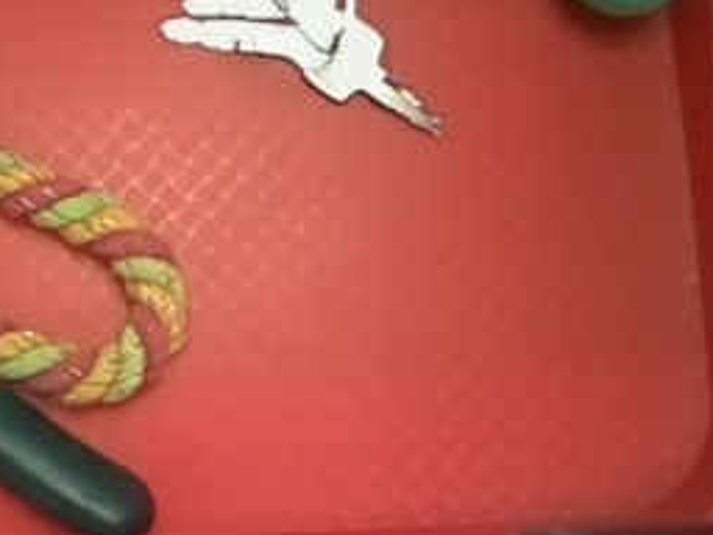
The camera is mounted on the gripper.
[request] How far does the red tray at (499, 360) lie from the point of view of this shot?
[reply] It's about 0.309 m away.
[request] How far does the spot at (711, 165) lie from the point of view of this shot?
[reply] It's about 0.328 m away.
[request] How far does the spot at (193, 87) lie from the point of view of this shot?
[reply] It's about 0.301 m away.
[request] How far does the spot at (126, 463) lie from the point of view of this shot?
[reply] It's about 0.276 m away.
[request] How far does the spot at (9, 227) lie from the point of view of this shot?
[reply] It's about 0.280 m away.
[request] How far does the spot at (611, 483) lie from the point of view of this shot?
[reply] It's about 0.311 m away.
